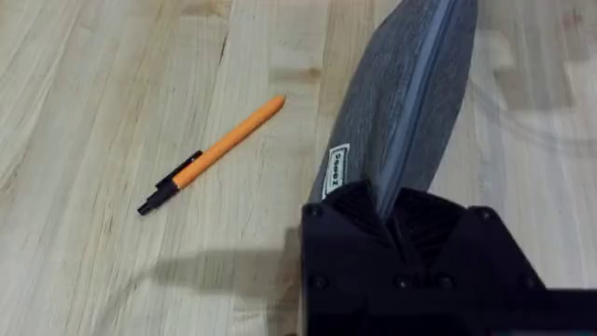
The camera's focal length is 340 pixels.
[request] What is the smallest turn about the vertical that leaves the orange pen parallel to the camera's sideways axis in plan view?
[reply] Approx. 44 deg
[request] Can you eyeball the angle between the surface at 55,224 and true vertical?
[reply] Approx. 90 deg
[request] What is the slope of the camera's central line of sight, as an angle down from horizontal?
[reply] Approx. 71 deg
